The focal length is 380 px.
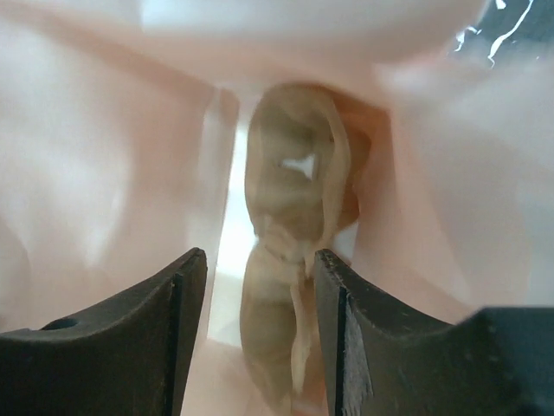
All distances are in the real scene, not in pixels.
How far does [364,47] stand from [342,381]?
0.814 ft

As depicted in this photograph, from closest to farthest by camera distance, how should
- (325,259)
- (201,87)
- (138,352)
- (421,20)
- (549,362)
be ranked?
(549,362) < (138,352) < (325,259) < (421,20) < (201,87)

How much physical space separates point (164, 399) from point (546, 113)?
0.955 feet

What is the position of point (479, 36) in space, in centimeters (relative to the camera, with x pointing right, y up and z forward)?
(13.8, 11.6, 25.4)

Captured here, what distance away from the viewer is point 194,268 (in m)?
0.13

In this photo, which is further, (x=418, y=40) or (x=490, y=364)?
(x=418, y=40)

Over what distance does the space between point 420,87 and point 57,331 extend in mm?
278

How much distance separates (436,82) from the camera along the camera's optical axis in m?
0.27

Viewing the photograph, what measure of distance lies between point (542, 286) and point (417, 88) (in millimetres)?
182

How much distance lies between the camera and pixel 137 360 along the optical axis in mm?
74

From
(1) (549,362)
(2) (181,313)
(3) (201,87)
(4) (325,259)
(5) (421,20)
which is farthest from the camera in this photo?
(3) (201,87)

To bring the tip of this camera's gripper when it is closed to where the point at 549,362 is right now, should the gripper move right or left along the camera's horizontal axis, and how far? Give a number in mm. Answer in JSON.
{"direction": "right", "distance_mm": 31}

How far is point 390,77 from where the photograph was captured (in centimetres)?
27.8

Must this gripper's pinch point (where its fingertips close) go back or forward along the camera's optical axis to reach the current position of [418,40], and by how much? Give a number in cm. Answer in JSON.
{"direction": "forward", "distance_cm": 11.8}

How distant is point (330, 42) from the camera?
0.28 metres

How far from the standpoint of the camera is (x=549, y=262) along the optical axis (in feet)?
0.93

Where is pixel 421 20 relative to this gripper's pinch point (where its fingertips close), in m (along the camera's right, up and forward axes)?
(0.108, 0.148, 0.109)

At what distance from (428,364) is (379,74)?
10.48 inches

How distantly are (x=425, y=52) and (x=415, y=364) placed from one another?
0.27 metres

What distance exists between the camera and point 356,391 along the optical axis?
0.07 metres

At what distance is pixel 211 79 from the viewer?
1.004 feet

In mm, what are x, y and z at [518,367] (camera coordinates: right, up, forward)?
(21, -14, 31)

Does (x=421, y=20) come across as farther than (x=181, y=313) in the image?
Yes

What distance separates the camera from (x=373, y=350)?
0.06 meters

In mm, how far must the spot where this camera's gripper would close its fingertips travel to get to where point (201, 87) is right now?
205

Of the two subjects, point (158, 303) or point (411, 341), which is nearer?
point (411, 341)

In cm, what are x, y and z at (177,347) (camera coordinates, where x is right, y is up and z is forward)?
(-2.8, -3.9, 10.4)
